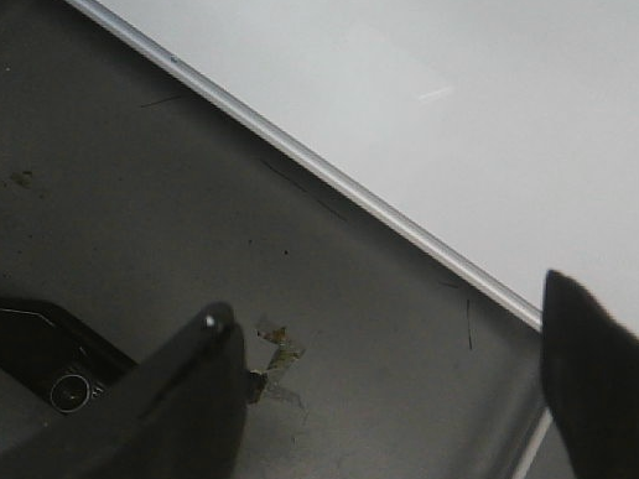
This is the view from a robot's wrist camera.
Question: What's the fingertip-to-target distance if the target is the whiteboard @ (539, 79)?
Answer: about 29.3 centimeters

